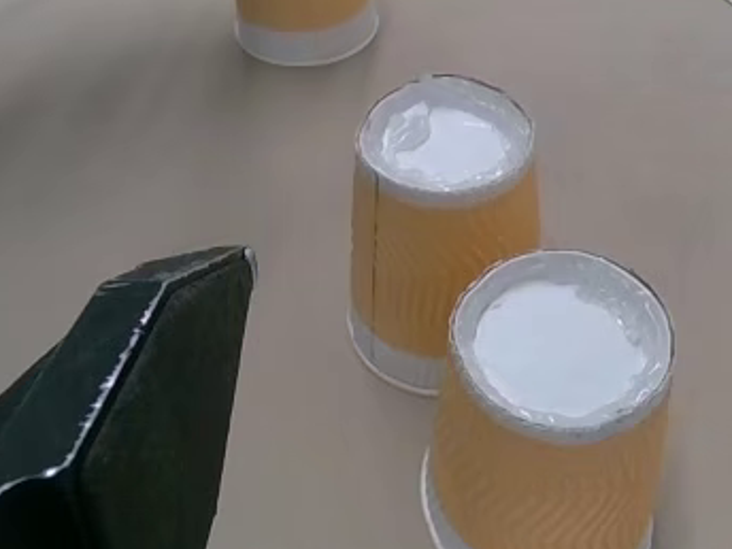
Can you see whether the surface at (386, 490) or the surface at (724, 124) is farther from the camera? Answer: surface at (724, 124)
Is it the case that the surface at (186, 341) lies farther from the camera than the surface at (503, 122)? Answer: No
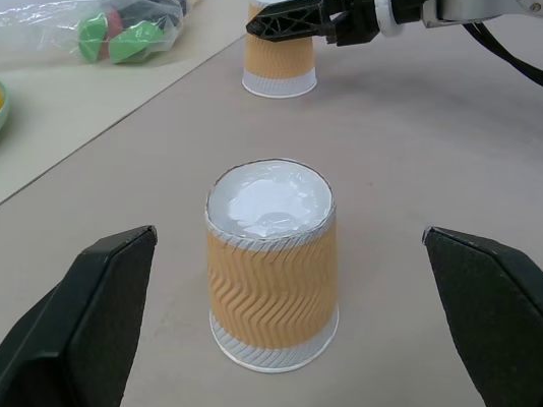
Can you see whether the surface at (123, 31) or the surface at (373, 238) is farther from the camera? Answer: surface at (123, 31)
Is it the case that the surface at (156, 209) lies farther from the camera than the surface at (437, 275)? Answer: Yes
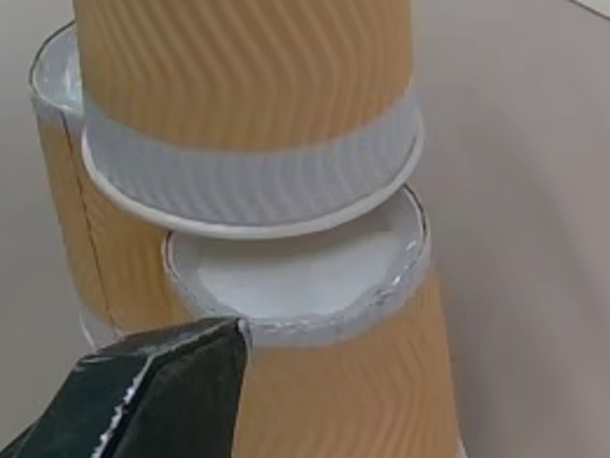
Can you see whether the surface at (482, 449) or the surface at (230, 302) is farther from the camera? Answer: surface at (482, 449)
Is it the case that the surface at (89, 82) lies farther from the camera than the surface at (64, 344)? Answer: No
